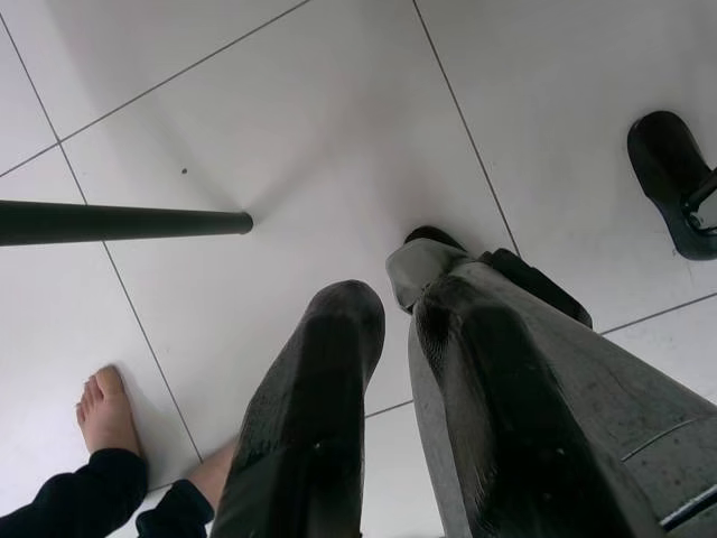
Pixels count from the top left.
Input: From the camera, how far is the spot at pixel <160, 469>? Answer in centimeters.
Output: The spot at pixel <160, 469> sits 74.7 centimeters from the camera.
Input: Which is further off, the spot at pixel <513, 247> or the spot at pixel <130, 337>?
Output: Of the spot at pixel <513, 247> and the spot at pixel <130, 337>, the more distant from the viewpoint is the spot at pixel <130, 337>.
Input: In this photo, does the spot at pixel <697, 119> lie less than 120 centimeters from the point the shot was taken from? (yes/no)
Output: Yes.
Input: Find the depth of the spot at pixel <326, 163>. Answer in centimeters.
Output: The image puts the spot at pixel <326, 163> at a depth of 62.5 centimeters.
